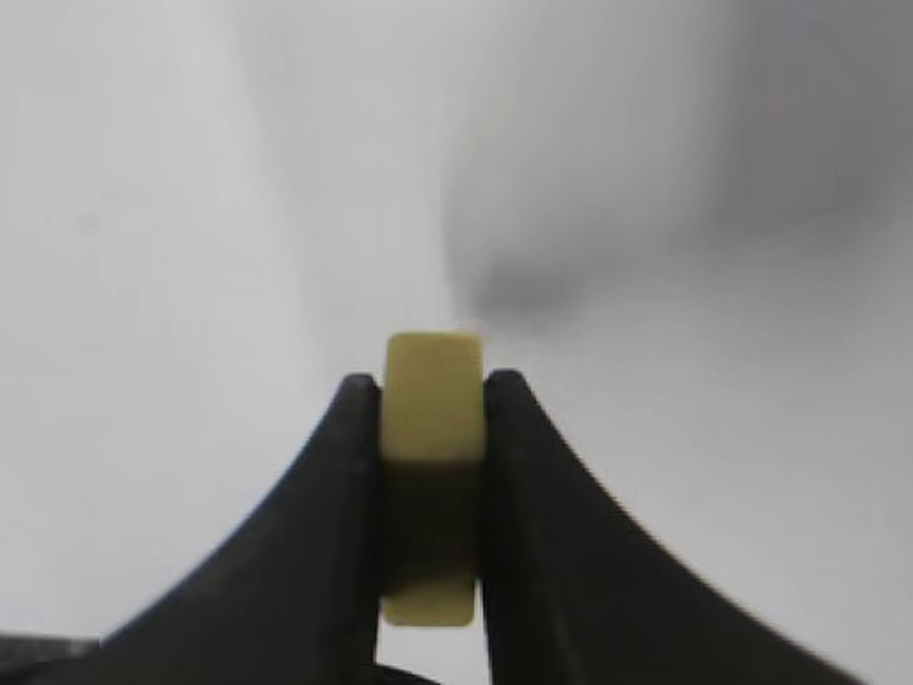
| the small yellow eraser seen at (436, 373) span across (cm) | 1 |
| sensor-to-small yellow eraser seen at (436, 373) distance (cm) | 11 |
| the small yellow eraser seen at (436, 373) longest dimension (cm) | 4 |
